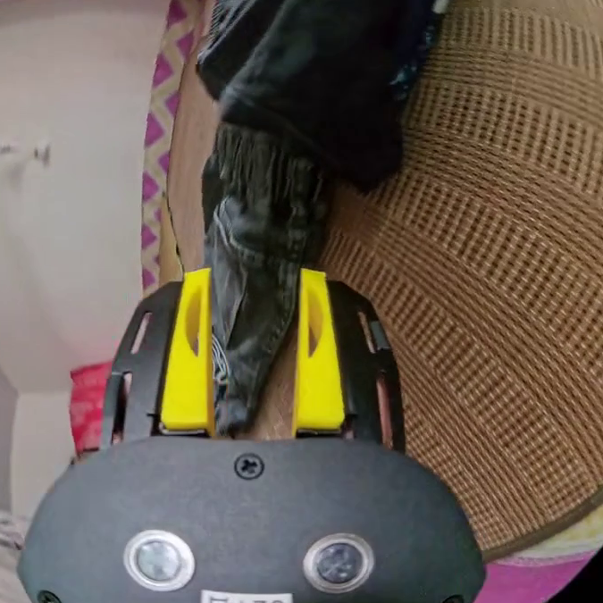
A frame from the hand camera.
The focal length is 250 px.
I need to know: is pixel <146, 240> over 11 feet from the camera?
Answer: nope
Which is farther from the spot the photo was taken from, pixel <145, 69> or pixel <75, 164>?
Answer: pixel <75, 164>
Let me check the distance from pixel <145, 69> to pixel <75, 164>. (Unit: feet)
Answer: 2.3
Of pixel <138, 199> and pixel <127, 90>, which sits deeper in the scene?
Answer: pixel <138, 199>
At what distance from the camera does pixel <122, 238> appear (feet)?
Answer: 4.7
